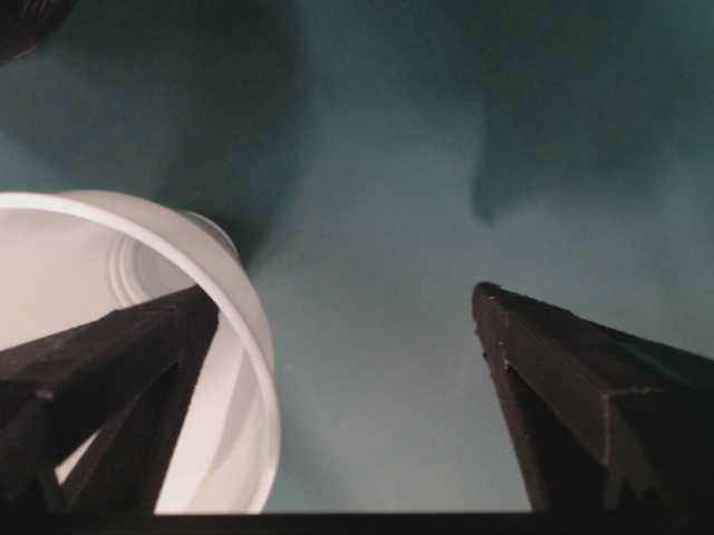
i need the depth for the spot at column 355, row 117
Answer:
7.0 in
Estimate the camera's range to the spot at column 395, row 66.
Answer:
6.8 in
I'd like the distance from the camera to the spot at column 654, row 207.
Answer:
7.2 in
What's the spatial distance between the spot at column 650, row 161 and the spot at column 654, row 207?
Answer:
0.5 in
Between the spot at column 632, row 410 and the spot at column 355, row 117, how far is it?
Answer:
5.1 in
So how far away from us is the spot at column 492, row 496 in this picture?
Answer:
8.6 in
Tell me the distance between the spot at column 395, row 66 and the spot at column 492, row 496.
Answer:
5.2 in
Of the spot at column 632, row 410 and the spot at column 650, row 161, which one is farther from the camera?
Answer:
the spot at column 650, row 161
